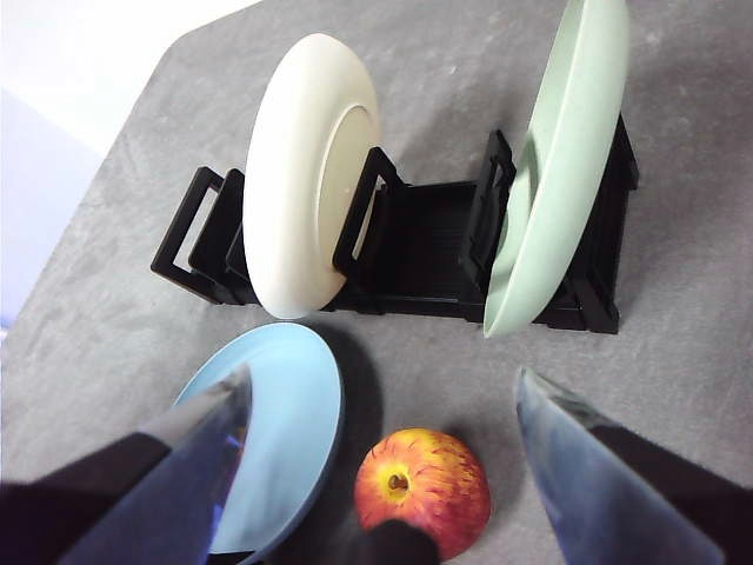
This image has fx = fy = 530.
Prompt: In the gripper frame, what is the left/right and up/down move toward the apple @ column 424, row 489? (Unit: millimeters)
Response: To line the gripper up with the apple @ column 424, row 489 in its own frame, it should move 20 mm to the right and 129 mm down.

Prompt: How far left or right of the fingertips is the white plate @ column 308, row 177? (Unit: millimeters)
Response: In the left-right direction, the white plate @ column 308, row 177 is displaced from the claw by 44 mm to the left.

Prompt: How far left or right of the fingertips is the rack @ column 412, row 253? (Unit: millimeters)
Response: In the left-right direction, the rack @ column 412, row 253 is displaced from the claw by 23 mm to the right.

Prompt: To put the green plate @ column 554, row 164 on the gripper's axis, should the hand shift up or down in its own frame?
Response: For pointing at the green plate @ column 554, row 164, the required vertical shift in gripper coordinates is up.

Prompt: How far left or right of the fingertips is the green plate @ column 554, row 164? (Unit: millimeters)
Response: In the left-right direction, the green plate @ column 554, row 164 is displaced from the claw by 65 mm to the right.

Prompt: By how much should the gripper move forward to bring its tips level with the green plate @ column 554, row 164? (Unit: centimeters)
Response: The forward offset of the green plate @ column 554, row 164 from the gripper's fingertips along the approach axis is 9.2 cm.

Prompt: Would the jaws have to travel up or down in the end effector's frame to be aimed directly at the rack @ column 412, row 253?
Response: For pointing at the rack @ column 412, row 253, the required vertical shift in the gripper frame is down.

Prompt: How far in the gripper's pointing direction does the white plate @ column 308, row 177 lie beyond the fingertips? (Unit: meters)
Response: The approach-axis offset between the TCP and the white plate @ column 308, row 177 is 0.195 m.

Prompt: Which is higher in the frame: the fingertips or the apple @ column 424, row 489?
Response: The fingertips are higher in the frame.

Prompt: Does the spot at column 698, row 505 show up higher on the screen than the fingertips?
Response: No.

